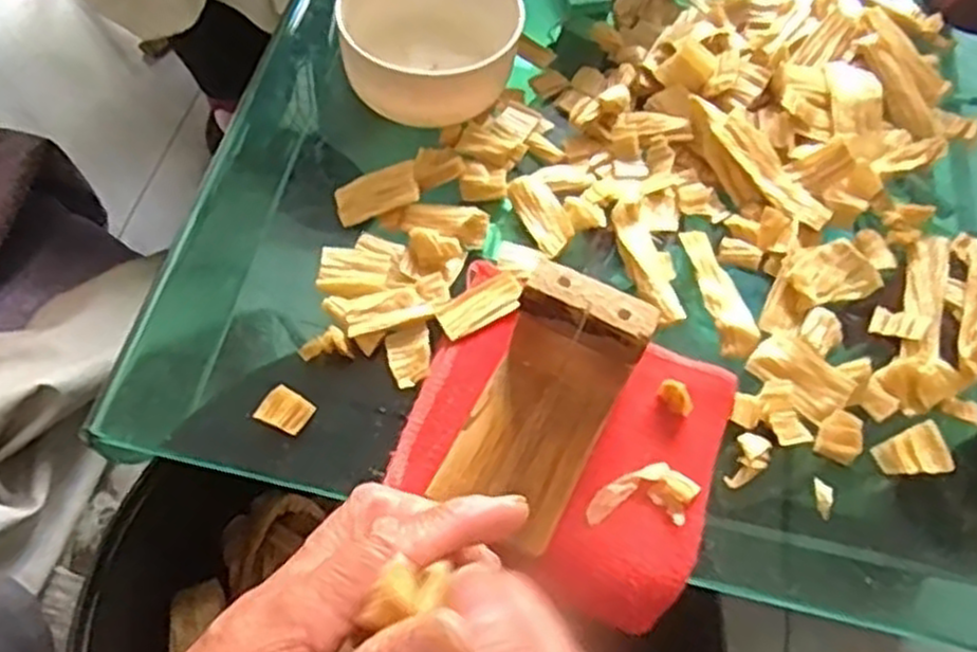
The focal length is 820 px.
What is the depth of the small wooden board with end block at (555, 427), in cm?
37.2
